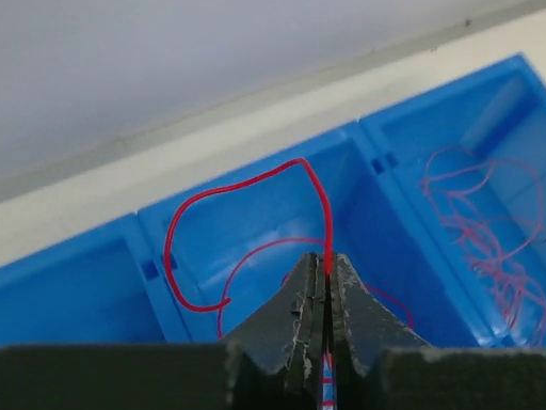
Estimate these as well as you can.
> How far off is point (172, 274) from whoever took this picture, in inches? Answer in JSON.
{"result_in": 10.6}
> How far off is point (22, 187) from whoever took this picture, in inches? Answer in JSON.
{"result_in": 16.4}
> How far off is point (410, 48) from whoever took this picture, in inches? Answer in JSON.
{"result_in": 19.0}
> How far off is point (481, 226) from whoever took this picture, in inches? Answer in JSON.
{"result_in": 15.6}
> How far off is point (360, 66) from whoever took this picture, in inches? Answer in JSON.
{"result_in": 18.6}
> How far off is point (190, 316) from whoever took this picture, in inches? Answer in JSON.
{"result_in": 10.3}
